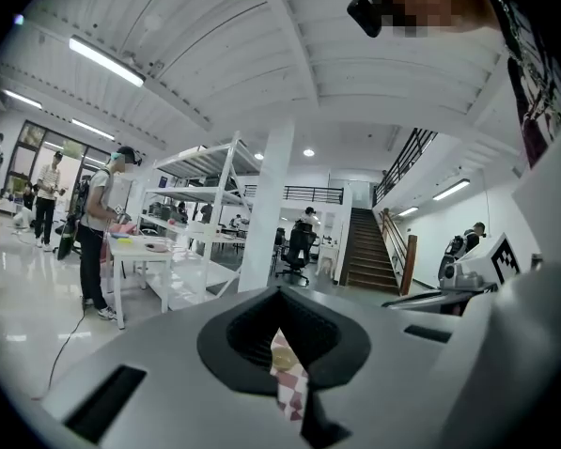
Which has the lower depth value, the spot at pixel (364, 100) or the spot at pixel (216, 120)?
(A) the spot at pixel (216, 120)
(B) the spot at pixel (364, 100)
=> B
Which has the lower depth value, the spot at pixel (325, 99) or the spot at pixel (354, 291)?
(A) the spot at pixel (354, 291)
(B) the spot at pixel (325, 99)
=> B
Which has the lower depth value, the spot at pixel (306, 241) or the spot at pixel (355, 112)?
(A) the spot at pixel (306, 241)
(B) the spot at pixel (355, 112)
=> B
How much distance separates the camera from the spot at pixel (193, 99)?
(A) 2.43 meters
(B) 1.48 meters
(C) 0.89 meters
(D) 0.54 meters
=> B
